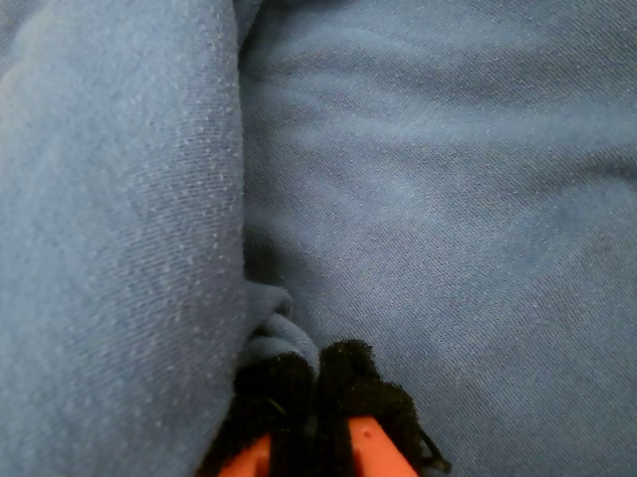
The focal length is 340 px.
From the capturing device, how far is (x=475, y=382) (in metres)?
0.082

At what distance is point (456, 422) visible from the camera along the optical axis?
8.4 centimetres

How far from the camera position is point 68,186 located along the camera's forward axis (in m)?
0.065

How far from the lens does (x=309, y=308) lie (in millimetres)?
96

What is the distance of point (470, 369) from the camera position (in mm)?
82

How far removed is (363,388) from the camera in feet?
0.286

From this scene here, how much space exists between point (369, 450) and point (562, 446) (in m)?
0.048

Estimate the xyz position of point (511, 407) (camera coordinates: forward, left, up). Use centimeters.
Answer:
(8.0, -5.3, -4.1)

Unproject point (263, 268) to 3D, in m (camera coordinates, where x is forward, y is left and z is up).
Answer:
(0.103, 0.008, -0.009)

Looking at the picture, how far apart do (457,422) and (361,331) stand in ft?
0.102

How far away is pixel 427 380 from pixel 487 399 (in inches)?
0.54

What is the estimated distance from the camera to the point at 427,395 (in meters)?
0.085

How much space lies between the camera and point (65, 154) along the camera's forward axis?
2.64 inches

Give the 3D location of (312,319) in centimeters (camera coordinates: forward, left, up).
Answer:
(9.5, -0.6, -2.3)

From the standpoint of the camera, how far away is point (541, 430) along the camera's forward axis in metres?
0.079
